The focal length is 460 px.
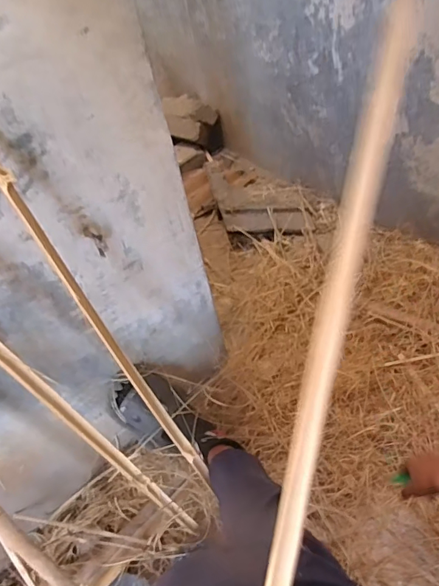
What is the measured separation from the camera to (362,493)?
34.46 inches

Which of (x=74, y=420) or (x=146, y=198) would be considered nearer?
(x=74, y=420)

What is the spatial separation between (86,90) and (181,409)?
53.8 centimetres

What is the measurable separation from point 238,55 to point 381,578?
5.199ft

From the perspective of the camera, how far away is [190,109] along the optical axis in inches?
71.37

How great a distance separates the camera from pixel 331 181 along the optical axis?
5.286 ft

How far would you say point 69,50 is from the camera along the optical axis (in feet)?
2.212

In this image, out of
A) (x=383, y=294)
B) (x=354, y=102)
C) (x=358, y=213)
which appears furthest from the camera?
(x=354, y=102)

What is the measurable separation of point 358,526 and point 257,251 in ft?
2.988

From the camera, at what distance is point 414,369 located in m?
1.048

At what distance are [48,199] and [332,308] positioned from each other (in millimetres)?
526

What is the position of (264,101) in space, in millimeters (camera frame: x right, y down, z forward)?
(174, -575, 1710)

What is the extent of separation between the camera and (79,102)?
0.707 metres

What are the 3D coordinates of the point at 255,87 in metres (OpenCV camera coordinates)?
(0.147, -0.613, 1.717)

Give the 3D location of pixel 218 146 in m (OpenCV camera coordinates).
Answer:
(0.029, -0.494, 1.950)

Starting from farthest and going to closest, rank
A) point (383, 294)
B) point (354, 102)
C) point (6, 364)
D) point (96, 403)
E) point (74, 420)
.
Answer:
point (354, 102), point (383, 294), point (96, 403), point (74, 420), point (6, 364)

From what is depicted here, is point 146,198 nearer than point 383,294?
Yes

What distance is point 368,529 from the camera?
33.72 inches

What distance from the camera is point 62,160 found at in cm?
72.7

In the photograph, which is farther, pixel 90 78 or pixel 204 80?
pixel 204 80

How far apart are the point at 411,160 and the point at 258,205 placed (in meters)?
0.487

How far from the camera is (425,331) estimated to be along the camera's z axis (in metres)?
1.102

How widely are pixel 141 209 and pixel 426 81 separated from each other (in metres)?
0.776
